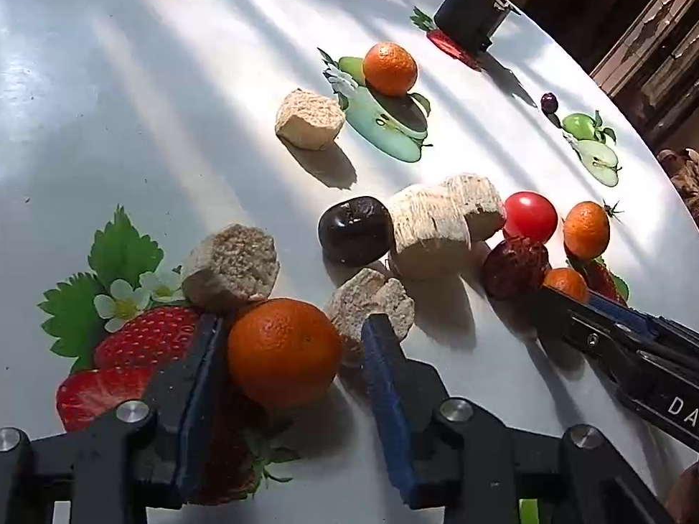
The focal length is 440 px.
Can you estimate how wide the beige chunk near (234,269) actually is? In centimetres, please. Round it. 3cm
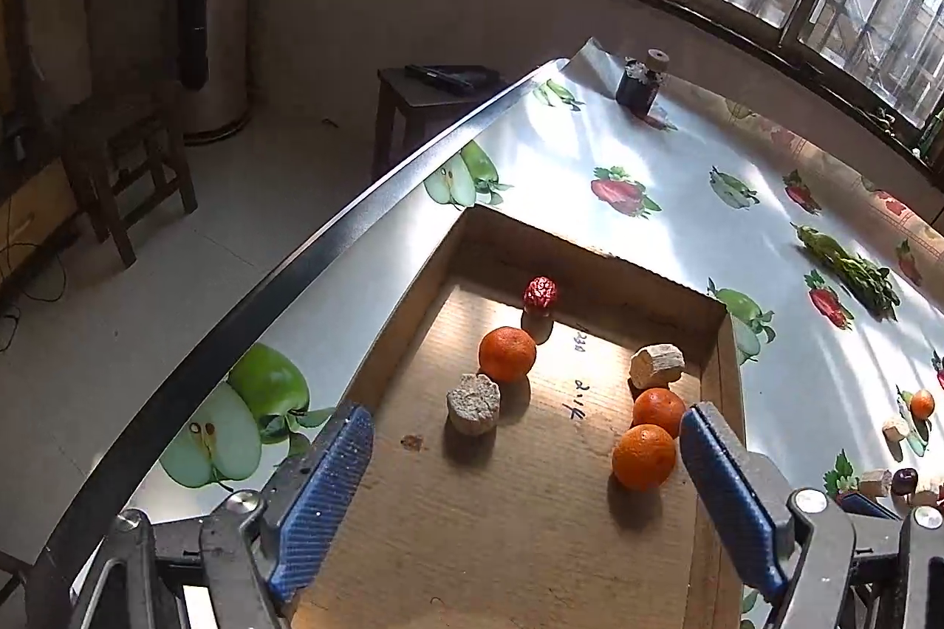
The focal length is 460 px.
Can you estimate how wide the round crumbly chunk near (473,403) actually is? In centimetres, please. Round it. 3cm
